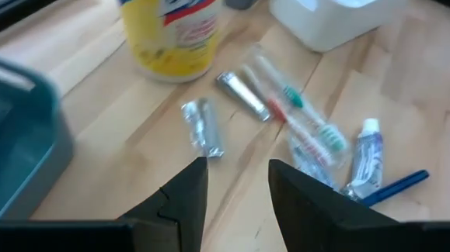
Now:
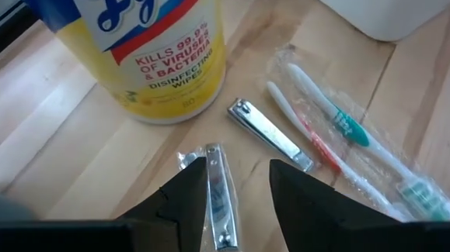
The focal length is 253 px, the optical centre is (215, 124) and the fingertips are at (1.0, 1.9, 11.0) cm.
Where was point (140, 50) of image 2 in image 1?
[181, 19]
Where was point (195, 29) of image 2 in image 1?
[211, 15]
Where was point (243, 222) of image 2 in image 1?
[225, 145]
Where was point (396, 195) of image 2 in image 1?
[317, 134]
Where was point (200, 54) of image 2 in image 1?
[209, 33]
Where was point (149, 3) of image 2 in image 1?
out of view
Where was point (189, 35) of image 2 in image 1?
[208, 17]
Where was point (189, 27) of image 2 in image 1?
[209, 12]
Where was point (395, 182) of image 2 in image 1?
[317, 127]
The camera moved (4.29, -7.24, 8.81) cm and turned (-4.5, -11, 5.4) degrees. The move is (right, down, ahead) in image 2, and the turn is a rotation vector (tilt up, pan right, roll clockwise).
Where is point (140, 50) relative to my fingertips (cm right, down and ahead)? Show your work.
Match in image 1: (181, 19)
Lens distortion: small
Without the rotation = (181, 19) rotated by (4.5, 11, -5.4) degrees = (218, -2)
Shift in x = 218 - 140 = 78 px
Pixels from centre = 218 - 215 = 3 px
Depth = (focal length * move right - pixels from centre * move ahead) / shift = (253 * 4.29 - 3 * 8.81) / 78 = (1085.37 - 26.43) / 78 = 1058.94 / 78 = 13.6 cm
Right of the camera = (x - centre x) * depth / focal length = (140 - 215) * 13.6 / 253 = -4.0 cm
Down from the camera = (y - centre y) * depth / focal length = (50 - 124) * 13.6 / 253 = -4.0 cm
Offset = (right, down, depth) - fingertips = (-4.0, -4.0, 13.6) - (1.0, 1.9, 11.0) = (-5.0, -5.9, 2.6) cm
Is that point where the fingertips would close? no
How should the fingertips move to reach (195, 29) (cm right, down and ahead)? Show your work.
Match in image 1: (211, 15)
Lens distortion: small
Without the rotation = (211, 15) rotated by (4.5, 11, -5.4) degrees = (249, -12)
Shift in x = 249 - 195 = 54 px
Pixels from centre = 249 - 215 = 34 px
Depth = (focal length * move right - pixels from centre * move ahead) / shift = (253 * 4.29 - 34 * 8.81) / 54 = (1085.37 - 299.54) / 54 = 785.83 / 54 = 14.6 cm
Right of the camera = (x - centre x) * depth / focal length = (195 - 215) * 14.6 / 253 = -1.2 cm
Down from the camera = (y - centre y) * depth / focal length = (29 - 124) * 14.6 / 253 = -5.5 cm
Offset = (right, down, depth) - fingertips = (-1.2, -5.5, 14.6) - (1.0, 1.9, 11.0) = (-2.2, -7.4, 3.6) cm
Is that point where the fingertips would close? no
